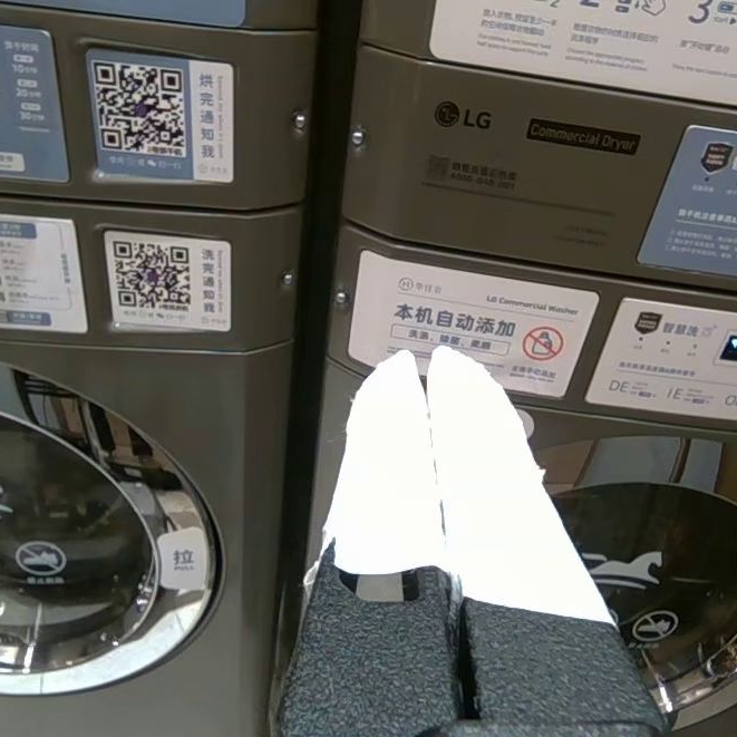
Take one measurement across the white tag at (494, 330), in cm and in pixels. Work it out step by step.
Physical size ≈ 18.9 cm
Opposite edges: (354, 305), (582, 347)
Apparent size = √((582 - 354)² + (347 - 305)²) = 232 px
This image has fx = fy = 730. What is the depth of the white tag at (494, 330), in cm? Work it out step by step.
Depth = focal length × physical size / apparent size = 730 × 18.9 / 232 = 59.5 cm
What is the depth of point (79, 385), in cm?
65.4
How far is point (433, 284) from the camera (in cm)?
57.2
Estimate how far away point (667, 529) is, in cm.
74.3
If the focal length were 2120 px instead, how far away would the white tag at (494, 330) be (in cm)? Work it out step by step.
Depth = focal length × physical size / apparent size = 2120 × 18.9 / 232 = 172.7 cm
